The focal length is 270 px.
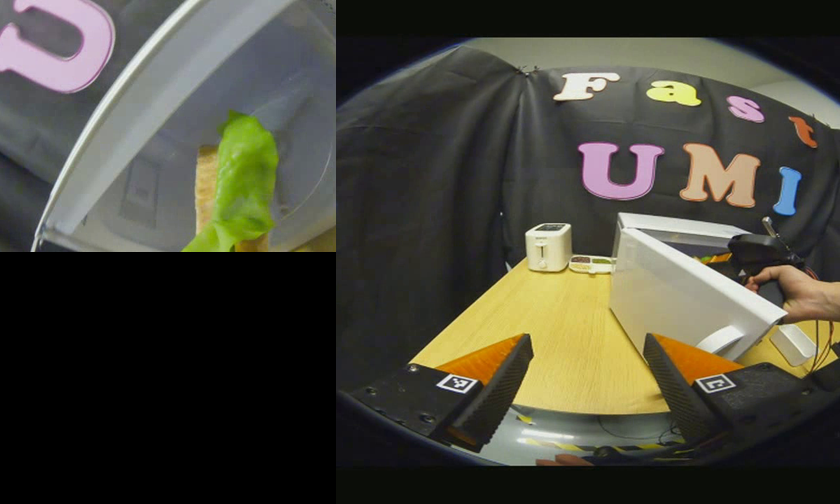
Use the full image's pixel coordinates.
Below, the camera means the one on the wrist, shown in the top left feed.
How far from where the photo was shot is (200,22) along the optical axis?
0.101 m

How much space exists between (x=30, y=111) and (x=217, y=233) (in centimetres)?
66.7

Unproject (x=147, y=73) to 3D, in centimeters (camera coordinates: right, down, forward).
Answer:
(-1.0, -2.7, 11.6)

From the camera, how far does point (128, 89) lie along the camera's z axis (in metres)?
0.121

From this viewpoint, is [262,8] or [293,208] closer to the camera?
[262,8]

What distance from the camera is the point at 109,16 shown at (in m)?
0.480

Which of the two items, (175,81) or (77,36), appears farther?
(77,36)

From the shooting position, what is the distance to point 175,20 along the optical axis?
0.105m

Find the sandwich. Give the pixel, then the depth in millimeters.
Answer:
(233, 213), 98 millimeters

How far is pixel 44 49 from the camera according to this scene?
1.731 feet

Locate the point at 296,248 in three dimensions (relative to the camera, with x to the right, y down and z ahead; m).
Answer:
(0.137, 0.156, 0.232)

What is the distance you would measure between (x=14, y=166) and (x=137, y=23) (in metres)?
0.448

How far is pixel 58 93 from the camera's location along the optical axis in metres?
0.598

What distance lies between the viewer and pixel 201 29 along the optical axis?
4.07 inches

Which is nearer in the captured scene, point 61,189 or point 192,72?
point 192,72

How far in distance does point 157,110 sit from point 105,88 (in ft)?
1.575

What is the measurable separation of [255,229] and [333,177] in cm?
15.9

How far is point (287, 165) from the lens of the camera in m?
0.253
